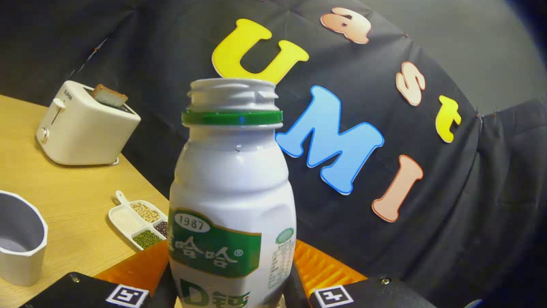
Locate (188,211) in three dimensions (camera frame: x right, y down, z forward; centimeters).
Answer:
(-3.0, 2.4, 7.3)

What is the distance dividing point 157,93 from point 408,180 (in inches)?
42.54

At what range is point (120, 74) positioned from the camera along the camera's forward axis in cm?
73.4

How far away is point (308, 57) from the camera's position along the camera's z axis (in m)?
0.80

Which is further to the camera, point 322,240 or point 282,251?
point 322,240

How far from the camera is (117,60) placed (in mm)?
738

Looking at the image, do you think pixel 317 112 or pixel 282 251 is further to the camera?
pixel 317 112

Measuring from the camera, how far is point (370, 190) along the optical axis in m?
0.78

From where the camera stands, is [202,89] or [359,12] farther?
[359,12]

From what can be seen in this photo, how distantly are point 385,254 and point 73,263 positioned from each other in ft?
3.33

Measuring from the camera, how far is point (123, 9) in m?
0.75

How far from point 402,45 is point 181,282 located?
125.8cm

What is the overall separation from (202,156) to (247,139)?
17 millimetres

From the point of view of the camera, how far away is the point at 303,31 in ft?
2.67

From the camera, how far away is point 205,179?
0.07m

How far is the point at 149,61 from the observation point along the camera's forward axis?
748 mm

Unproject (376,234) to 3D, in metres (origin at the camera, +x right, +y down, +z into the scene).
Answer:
(0.424, 0.363, 0.777)

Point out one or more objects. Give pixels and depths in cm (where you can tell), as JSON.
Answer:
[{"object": "white cup", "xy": [11, 236]}, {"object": "white toaster", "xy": [86, 127], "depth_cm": 34.4}, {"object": "white plastic bottle", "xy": [232, 196], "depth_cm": 7.3}]
